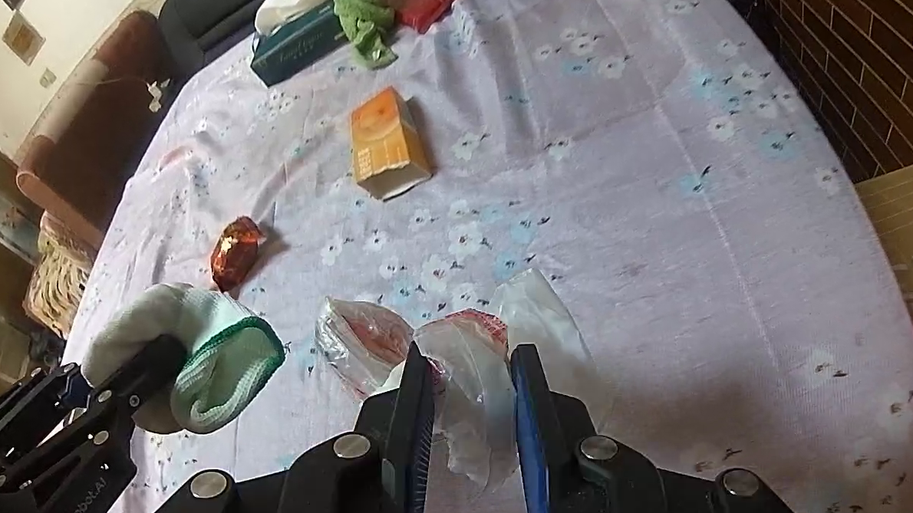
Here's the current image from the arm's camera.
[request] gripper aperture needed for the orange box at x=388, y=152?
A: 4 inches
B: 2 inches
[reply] B: 2 inches
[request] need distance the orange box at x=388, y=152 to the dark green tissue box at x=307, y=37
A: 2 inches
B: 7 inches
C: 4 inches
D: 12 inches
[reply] D: 12 inches
